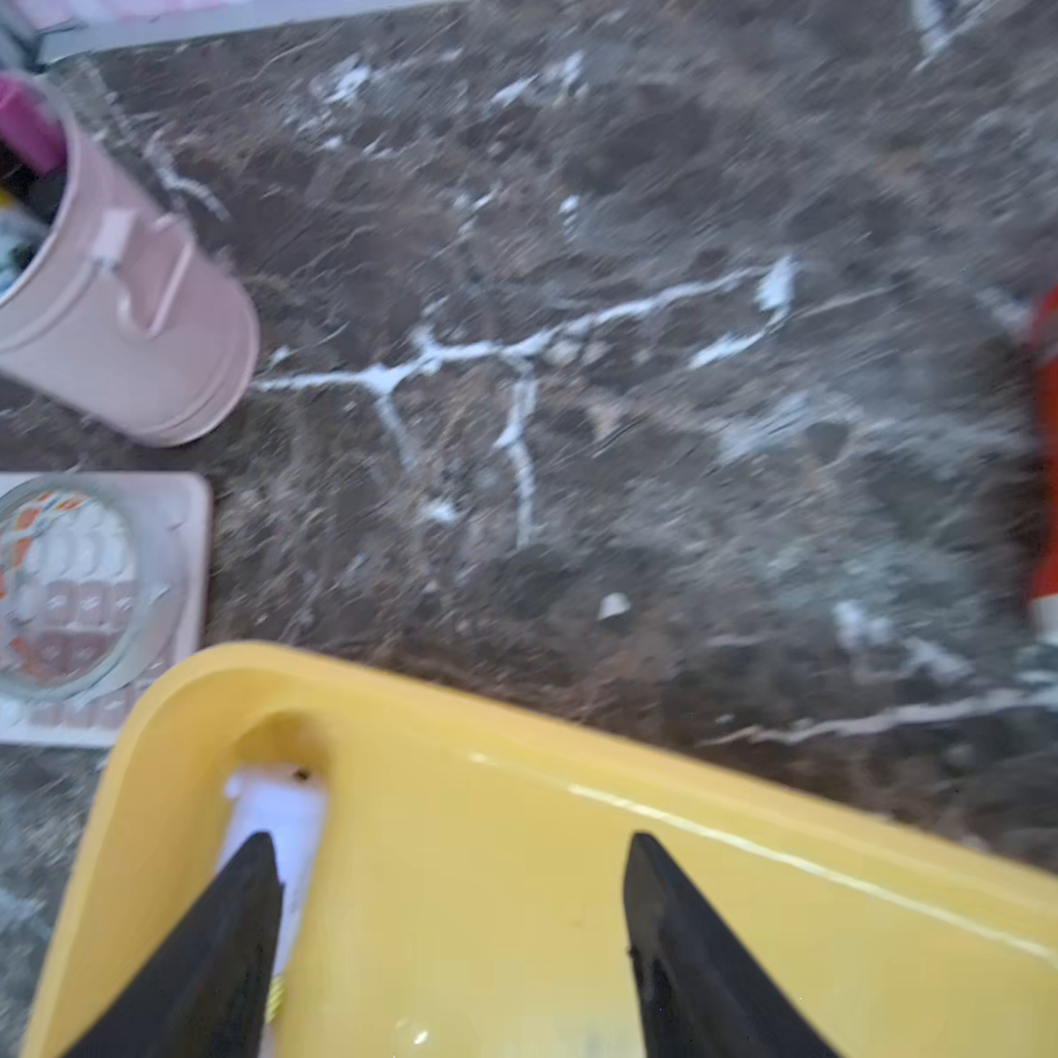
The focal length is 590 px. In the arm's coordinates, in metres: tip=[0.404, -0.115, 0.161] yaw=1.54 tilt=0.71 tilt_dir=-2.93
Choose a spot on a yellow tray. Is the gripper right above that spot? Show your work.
Yellow tray: at (929, 949)
Going straight down, the gripper lands at: (527, 746)
Error right in the picture: about 0.131 m
Error up in the picture: about -0.058 m
Picture right, in the arm's axes = (cos(yaw), sin(yaw)) = (cos(1.54), sin(1.54)) = (0.031, 1.000)
Picture up, in the arm's axes = (-sin(yaw), cos(yaw)) = (-1.000, 0.031)
Move = error right * picture right + error up * picture up = 0.131 * (0.031, 1.000) + (-0.058) * (-1.000, 0.031) = (0.062, 0.129) m
Target = tip + move = (0.404, -0.115) + (0.062, 0.129) = (0.466, 0.014) m
Length of the move = sqrt(0.062^2 + 0.129^2) = 0.143 m
Lined up (within 0.02 m)? 0.143 >= 0.02, so no
